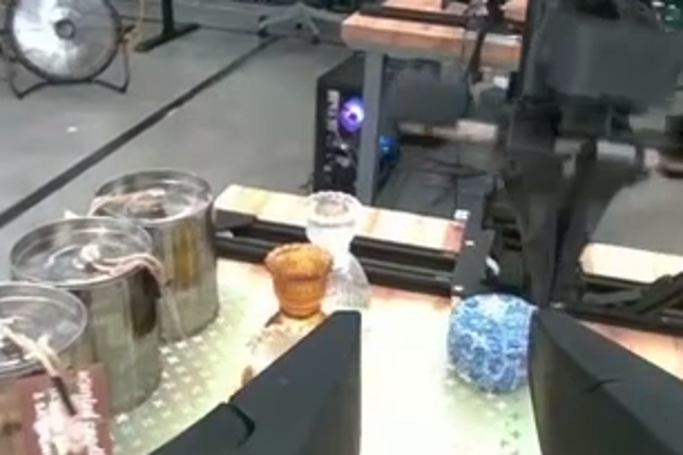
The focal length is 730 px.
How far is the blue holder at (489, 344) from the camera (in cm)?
47.5
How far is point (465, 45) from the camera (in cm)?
213.4
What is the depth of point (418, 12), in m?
2.279
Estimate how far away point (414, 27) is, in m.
2.187
